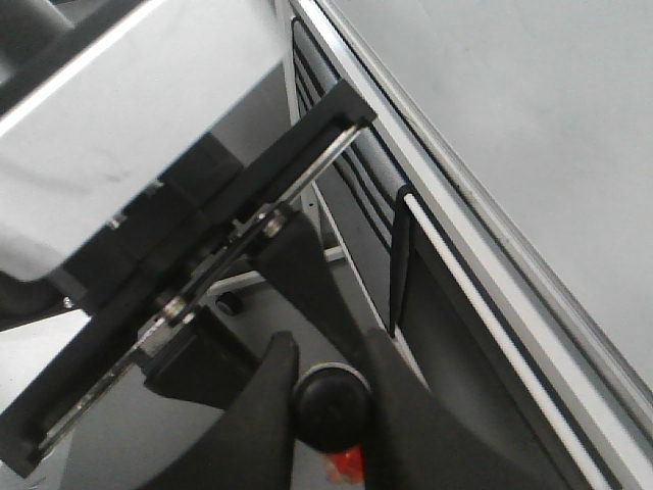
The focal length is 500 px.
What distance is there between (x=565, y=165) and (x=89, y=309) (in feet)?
0.742

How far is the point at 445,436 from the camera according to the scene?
72 mm

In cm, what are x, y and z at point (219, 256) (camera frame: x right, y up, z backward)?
(-3.2, -0.6, -14.4)

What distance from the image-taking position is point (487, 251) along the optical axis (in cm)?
37.0

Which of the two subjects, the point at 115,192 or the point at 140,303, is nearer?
the point at 115,192

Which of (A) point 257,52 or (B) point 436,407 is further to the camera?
(A) point 257,52

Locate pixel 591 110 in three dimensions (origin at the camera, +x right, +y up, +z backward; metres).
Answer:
(0.118, 0.056, -0.229)

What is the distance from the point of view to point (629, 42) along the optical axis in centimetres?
20.0

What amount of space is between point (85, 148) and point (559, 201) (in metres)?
0.248

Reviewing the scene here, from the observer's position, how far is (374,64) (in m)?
0.460

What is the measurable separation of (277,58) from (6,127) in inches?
2.40

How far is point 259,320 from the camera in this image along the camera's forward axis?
1.199 meters

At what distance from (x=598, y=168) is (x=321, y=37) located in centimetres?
44.6

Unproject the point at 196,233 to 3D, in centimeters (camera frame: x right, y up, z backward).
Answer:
(-3.7, 0.0, -13.7)

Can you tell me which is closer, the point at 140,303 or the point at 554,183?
the point at 140,303

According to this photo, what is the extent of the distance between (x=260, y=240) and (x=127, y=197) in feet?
0.184

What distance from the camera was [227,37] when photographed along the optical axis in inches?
3.70

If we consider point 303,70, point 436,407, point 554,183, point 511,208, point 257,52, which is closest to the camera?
point 436,407

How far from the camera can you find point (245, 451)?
2.70 inches

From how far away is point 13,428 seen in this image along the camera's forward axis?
0.449 ft

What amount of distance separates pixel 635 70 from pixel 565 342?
0.592 feet

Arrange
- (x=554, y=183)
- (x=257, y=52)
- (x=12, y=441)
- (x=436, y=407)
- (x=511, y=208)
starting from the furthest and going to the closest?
(x=511, y=208), (x=554, y=183), (x=12, y=441), (x=257, y=52), (x=436, y=407)

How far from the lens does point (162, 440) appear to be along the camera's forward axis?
0.957 m
